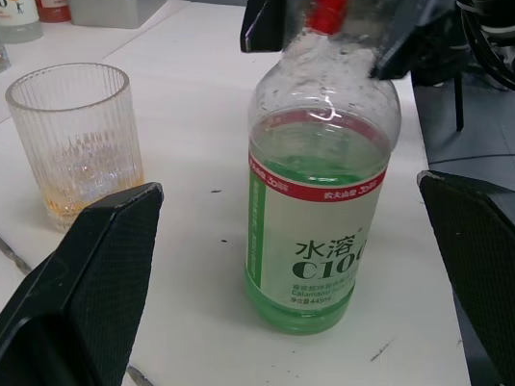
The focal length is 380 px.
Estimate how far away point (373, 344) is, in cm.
19.6
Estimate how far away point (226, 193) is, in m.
0.29
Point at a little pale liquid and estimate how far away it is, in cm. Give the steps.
Pixel: (78, 193)
Edges: (45, 201), (125, 151)
Size in the image = sqrt((125 - 45)**2 + (201 - 151)**2) = 94 px
True size ~ 5.9 cm
Depth = focal length * true size / size in the image = 380 * 5.9 / 94 = 23.9 cm
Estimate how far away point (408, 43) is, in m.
0.12
